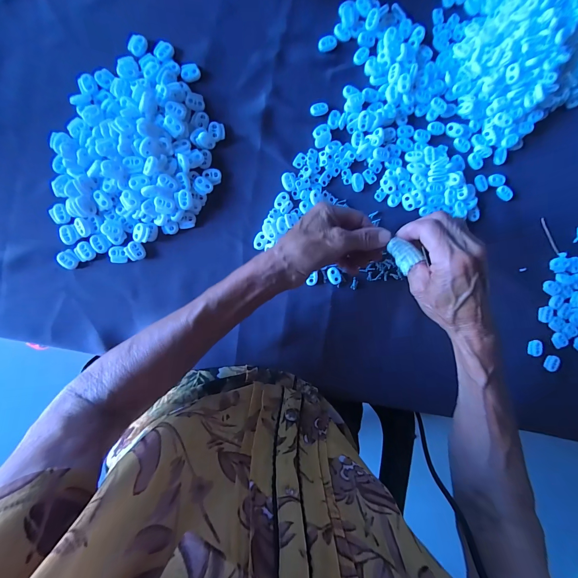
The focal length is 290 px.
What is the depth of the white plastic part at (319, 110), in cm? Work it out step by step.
Opposite edges: (309, 109), (328, 109)
True size ≈ 2.3 cm
Size in pixels = 328 − 309 = 19 px
Depth = focal length × true size ÷ size in pixels = 290 × 2.3 ÷ 19 = 35.1 cm
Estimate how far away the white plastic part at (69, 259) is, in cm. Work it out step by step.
Opposite edges: (62, 251), (74, 269)
True size ≈ 2.5 cm
Size in pixels = √((74 − 62)² + (269 − 251)²) = 22 px
Depth = focal length × true size ÷ size in pixels = 290 × 2.5 ÷ 22 = 33.0 cm
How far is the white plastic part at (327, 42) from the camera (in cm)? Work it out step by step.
Opposite edges: (318, 43), (337, 43)
True size ≈ 2.4 cm
Size in pixels = 337 − 318 = 19 px
Depth = focal length × true size ÷ size in pixels = 290 × 2.4 ÷ 19 = 36.6 cm
